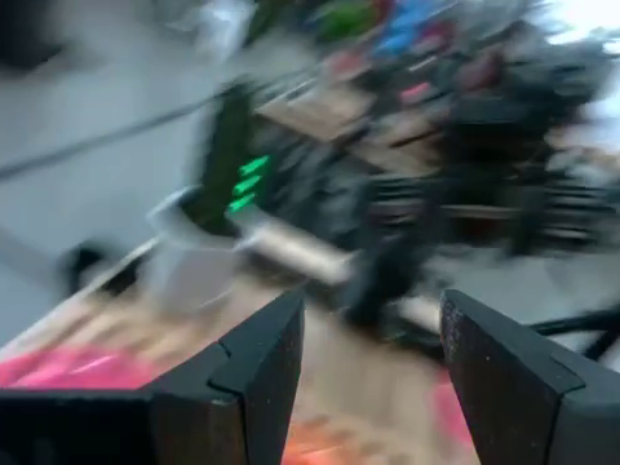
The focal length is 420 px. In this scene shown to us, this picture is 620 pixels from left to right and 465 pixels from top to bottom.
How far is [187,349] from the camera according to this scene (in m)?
0.37

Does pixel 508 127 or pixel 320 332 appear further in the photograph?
pixel 320 332

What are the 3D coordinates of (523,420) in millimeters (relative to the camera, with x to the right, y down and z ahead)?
(35, 31, 65)

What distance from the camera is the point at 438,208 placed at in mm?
358

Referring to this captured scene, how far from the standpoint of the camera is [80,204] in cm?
213.7

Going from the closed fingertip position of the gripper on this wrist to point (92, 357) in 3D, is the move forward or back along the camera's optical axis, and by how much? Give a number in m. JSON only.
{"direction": "forward", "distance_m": 0.220}

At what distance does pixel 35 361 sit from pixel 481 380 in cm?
33.3

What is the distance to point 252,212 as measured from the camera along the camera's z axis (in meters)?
0.66

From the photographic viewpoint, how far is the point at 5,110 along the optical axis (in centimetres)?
259.9

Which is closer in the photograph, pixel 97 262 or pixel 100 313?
pixel 100 313

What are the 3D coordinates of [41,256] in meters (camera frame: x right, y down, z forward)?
(-1.099, 0.099, 1.787)

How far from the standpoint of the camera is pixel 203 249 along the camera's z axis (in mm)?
574

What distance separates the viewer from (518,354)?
6.8 cm

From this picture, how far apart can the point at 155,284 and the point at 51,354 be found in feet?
1.07

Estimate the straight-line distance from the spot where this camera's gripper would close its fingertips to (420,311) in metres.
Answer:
0.66

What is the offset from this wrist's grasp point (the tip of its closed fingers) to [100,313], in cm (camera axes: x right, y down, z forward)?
(-19.7, 4.9, 26.0)

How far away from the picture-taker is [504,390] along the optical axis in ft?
0.23

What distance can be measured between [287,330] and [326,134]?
171.8 cm

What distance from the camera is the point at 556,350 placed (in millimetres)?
68

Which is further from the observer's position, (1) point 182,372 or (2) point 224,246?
(2) point 224,246

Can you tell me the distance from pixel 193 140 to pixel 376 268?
271.5 centimetres

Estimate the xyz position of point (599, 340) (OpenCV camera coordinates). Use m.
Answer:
(0.485, 0.181, 0.660)

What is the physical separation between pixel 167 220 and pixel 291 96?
1.42 meters

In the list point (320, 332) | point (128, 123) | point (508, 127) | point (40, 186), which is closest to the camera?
point (508, 127)

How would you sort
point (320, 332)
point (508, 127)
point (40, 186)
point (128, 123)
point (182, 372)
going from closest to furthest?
1. point (182, 372)
2. point (508, 127)
3. point (320, 332)
4. point (40, 186)
5. point (128, 123)

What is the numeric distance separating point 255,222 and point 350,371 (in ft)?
0.90

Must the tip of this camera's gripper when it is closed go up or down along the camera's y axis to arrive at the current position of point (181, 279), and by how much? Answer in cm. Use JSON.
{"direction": "down", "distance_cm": 4.8}
